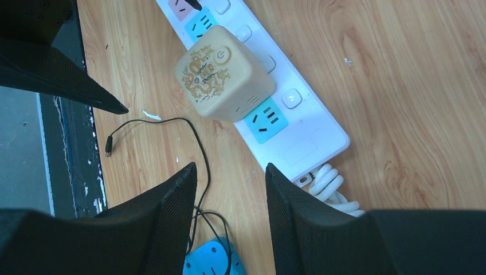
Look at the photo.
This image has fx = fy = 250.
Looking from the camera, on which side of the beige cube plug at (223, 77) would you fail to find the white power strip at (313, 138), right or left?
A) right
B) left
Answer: B) left
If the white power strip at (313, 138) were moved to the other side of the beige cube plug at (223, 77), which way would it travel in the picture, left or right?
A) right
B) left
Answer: B) left
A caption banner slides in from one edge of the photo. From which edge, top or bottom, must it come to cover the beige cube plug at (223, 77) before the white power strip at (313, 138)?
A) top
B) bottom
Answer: A) top
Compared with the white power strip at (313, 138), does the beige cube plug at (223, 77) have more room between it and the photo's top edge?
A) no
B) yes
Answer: A) no
